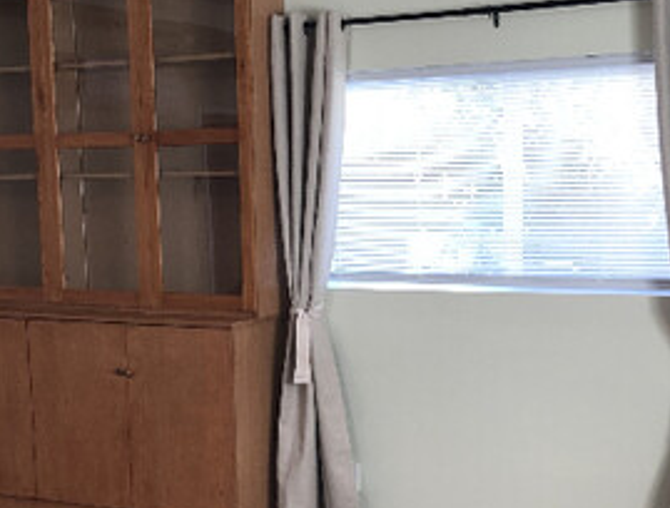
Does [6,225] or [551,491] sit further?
[6,225]

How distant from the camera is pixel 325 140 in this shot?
474 centimetres

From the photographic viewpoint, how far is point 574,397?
4.44 metres

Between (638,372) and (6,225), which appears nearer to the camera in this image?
(638,372)

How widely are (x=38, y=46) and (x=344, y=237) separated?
4.65 ft

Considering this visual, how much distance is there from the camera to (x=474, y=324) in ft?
15.1

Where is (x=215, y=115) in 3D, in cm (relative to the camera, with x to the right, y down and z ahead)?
(-43, -50, 487)

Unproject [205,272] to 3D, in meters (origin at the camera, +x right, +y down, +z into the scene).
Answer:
(-0.48, 0.07, 4.91)

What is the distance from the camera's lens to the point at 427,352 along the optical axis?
185 inches

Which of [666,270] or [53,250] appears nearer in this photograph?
[666,270]

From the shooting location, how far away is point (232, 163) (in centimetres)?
484

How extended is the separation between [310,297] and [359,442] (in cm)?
57

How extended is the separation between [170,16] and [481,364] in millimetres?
1708

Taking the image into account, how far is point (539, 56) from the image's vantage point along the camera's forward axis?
445cm

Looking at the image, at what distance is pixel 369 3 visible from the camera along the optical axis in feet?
15.6

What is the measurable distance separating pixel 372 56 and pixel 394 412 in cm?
128

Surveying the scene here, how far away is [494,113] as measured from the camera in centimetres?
457

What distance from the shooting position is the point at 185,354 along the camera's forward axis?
4.78 meters

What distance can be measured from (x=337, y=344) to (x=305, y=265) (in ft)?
1.09

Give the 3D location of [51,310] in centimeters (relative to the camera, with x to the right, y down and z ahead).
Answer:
(-111, 22, 515)

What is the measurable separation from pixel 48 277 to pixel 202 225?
28.7 inches
